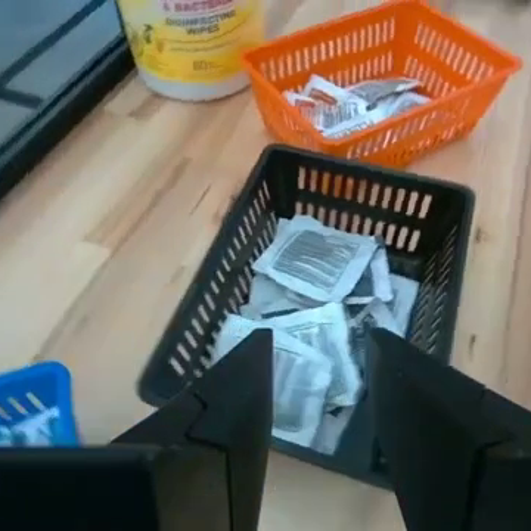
Measured from the gripper's fingertips, the farther of the orange basket seen at (387, 74) and the black basket seen at (306, 301) is the orange basket.
With respect to the black basket seen at (306, 301), the white bottle seen at (191, 46) is positioned to the left in the frame.
Along the image's vertical axis, the white bottle seen at (191, 46) is displaced from the black basket seen at (306, 301) in this direction: up.
